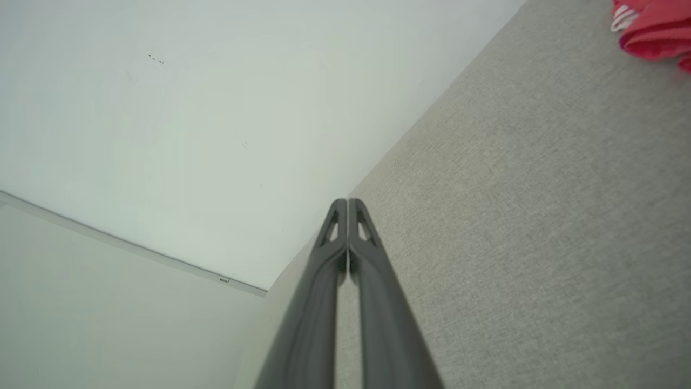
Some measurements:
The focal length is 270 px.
Q: Estimate the real-world distance between pixel [112, 128] and pixel [52, 70]. Tell me briefly.
A: Roughly 7.1 inches.
Q: Now determine: pixel [620, 270] or pixel [279, 85], which is farther from the camera? Tell me briefly.
A: Looks like pixel [279, 85].
Q: Camera distance of pixel [601, 261]? Tell me briefly.
A: About 5.6 inches from the camera.
Q: what depth is pixel [52, 70] at
Tell me briefly.
A: Its depth is about 24.0 inches.
Q: Pixel [253, 128] — depth? Tell me briefly.
A: It's roughly 26.8 inches from the lens.
Q: What's the distance from my viewpoint to pixel [112, 128]? Tell me briefly.
A: Somewhere near 27.7 inches.
Q: Camera distance of pixel [500, 76]? Tell me briefly.
A: I'd say 11.5 inches.
Q: Report the point-to-point distance between pixel [620, 270] and pixel [500, 76]. Tell me briefly.
A: ~9.2 inches
